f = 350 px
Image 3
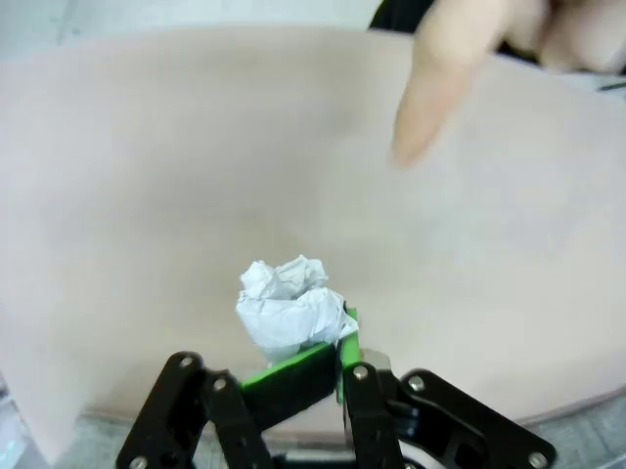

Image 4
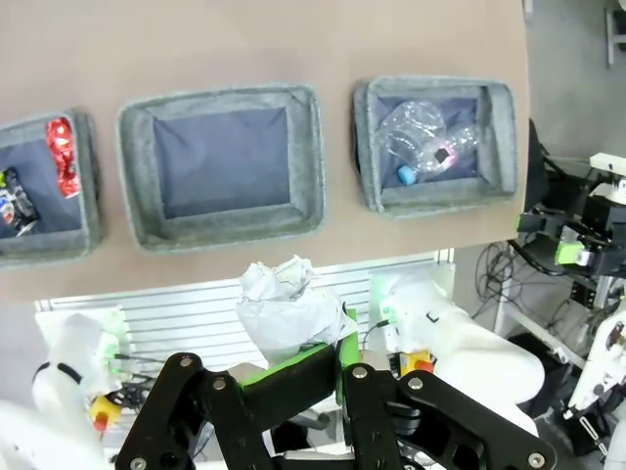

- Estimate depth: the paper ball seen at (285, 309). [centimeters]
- 12.8 centimeters
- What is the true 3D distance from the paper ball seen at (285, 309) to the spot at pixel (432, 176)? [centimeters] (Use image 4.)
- 55.8 centimeters
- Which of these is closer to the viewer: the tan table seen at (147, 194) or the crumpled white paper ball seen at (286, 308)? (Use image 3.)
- the crumpled white paper ball
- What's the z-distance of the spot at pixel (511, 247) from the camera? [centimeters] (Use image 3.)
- 20.3 centimeters
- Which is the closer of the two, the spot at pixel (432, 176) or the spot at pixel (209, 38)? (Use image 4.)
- the spot at pixel (209, 38)
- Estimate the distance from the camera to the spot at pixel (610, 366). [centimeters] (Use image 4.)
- 131.4 centimeters
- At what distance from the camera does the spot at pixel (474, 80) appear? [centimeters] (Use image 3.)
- 17.0 centimeters
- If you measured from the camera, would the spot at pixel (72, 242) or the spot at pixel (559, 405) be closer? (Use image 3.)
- the spot at pixel (72, 242)
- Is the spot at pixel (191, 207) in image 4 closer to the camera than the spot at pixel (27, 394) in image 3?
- no
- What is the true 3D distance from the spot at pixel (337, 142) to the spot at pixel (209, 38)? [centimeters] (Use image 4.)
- 27.0 centimeters
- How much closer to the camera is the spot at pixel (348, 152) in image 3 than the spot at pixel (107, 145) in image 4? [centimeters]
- 30.1 centimeters
